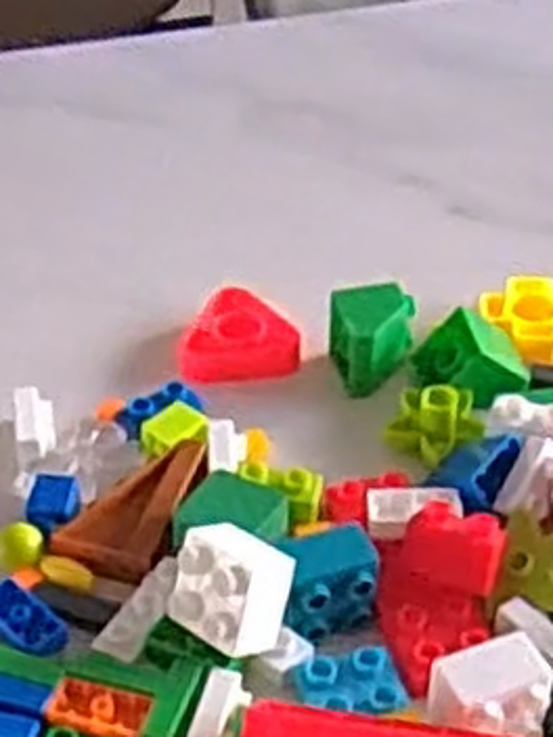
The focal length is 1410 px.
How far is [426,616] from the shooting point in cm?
45.9

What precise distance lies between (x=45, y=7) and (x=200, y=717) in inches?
35.60

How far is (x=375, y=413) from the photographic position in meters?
0.56

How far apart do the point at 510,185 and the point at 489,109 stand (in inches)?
2.05

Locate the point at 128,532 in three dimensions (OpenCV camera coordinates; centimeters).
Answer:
(-5.2, 5.8, 49.4)

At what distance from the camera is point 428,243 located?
0.67m

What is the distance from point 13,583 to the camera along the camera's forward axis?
47.2cm

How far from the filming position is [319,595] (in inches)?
17.77

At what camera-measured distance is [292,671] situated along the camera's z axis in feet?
1.47

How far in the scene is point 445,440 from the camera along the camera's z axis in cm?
53.4

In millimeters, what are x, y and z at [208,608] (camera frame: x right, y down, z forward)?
(-21, 75, 437)

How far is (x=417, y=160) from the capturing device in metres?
0.70

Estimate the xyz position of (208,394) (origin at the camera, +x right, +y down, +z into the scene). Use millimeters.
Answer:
(-27, 11, 563)

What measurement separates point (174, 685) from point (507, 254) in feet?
1.00

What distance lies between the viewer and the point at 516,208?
2.220ft
